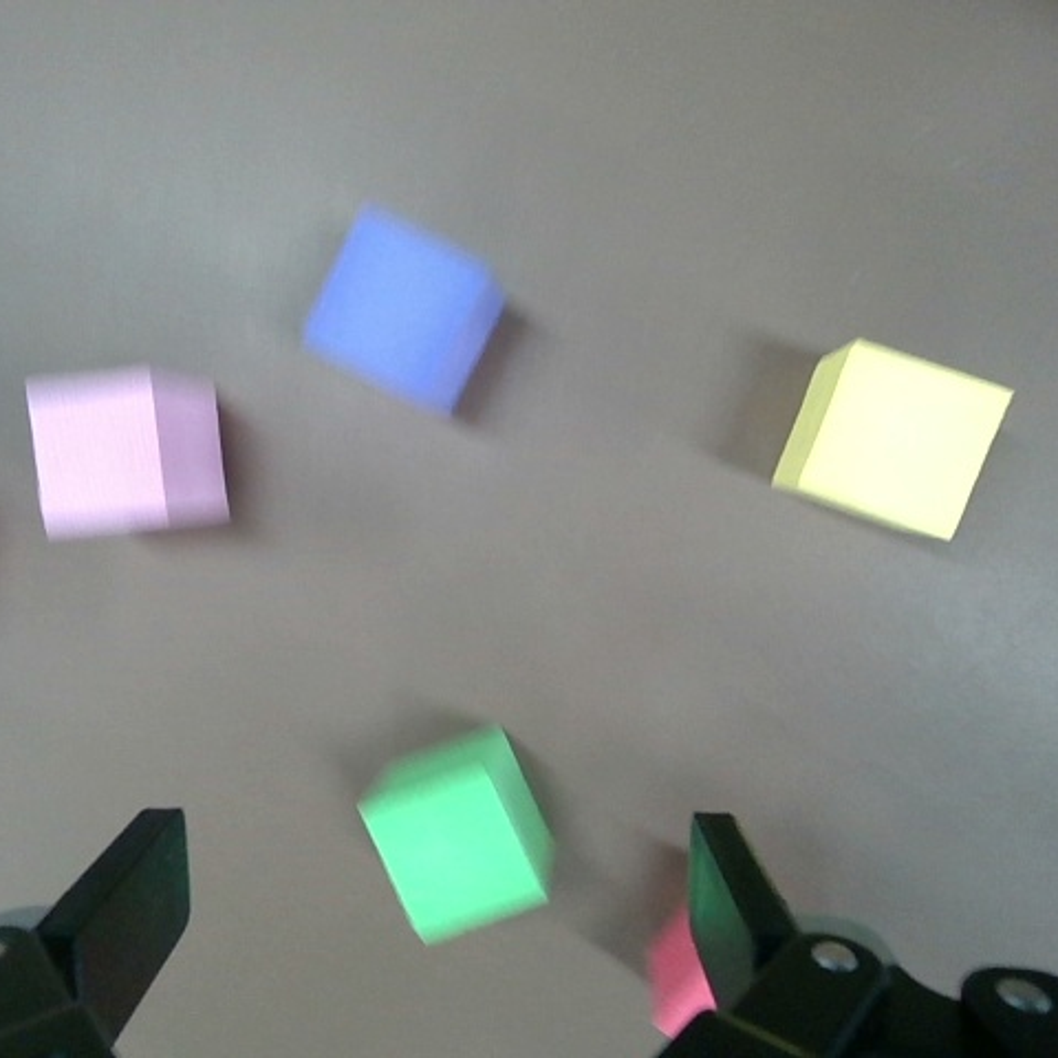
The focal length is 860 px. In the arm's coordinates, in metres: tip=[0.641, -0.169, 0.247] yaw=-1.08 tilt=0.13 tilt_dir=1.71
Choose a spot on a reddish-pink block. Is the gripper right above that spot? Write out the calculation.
Reddish-pink block: at (677, 979)
Where the gripper would land: (536, 642)
Offset right in the image: about 0.063 m
Offset up in the image: about -0.143 m
Image right, in the arm's axes = (cos(yaw), sin(yaw)) = (cos(-1.08), sin(-1.08)) = (0.471, -0.882)
Image up, in the arm's axes = (-sin(yaw), cos(yaw)) = (0.882, 0.471)
Move = offset right * image right + offset up * image up = 0.063 * (0.471, -0.882) + (-0.143) * (0.882, 0.471) = (-0.096, -0.123) m
Target = tip + move = (0.641, -0.169) + (-0.096, -0.123) = (0.545, -0.292) m
Distance to move = sqrt((-0.096)^2 + (-0.123)^2) = 0.156 m
Lined up (within 0.02 m)? 0.156 >= 0.02, so no
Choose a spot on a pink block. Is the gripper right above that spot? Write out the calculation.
Pink block: at (128, 461)
Where the gripper would land: (536, 642)
Offset right in the image: about -0.172 m
Offset up in the image: about 0.090 m
Image right, in the arm's axes = (cos(yaw), sin(yaw)) = (cos(-1.08), sin(-1.08)) = (0.471, -0.882)
Image up, in the arm's axes = (-sin(yaw), cos(yaw)) = (0.882, 0.471)
Move = offset right * image right + offset up * image up = -0.172 * (0.471, -0.882) + 0.090 * (0.882, 0.471) = (-0.002, 0.194) m
Target = tip + move = (0.641, -0.169) + (-0.002, 0.194) = (0.639, 0.025) m
Distance to move = sqrt((-0.002)^2 + 0.194^2) = 0.194 m
Lined up (within 0.02 m)? 0.194 >= 0.02, so no
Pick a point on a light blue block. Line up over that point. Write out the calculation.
Light blue block: at (408, 307)
Where the gripper would land: (536, 642)
Offset right in the image: about -0.045 m
Offset up in the image: about 0.149 m
Image right, in the arm's axes = (cos(yaw), sin(yaw)) = (cos(-1.08), sin(-1.08)) = (0.471, -0.882)
Image up, in the arm's axes = (-sin(yaw), cos(yaw)) = (0.882, 0.471)
Move = offset right * image right + offset up * image up = -0.045 * (0.471, -0.882) + 0.149 * (0.882, 0.471) = (0.110, 0.110) m
Target = tip + move = (0.641, -0.169) + (0.110, 0.110) = (0.751, -0.059) m
Distance to move = sqrt(0.110^2 + 0.110^2) = 0.156 m
Lined up already (within 0.02 m)? 0.156 >= 0.02, so no
